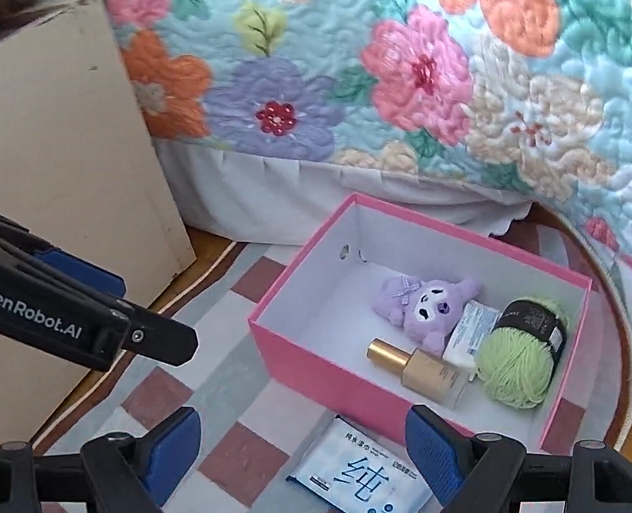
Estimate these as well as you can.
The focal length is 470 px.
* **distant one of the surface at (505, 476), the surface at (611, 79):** The surface at (611, 79)
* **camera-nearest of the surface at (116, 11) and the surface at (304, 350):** The surface at (304, 350)
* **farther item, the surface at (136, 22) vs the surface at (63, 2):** The surface at (136, 22)
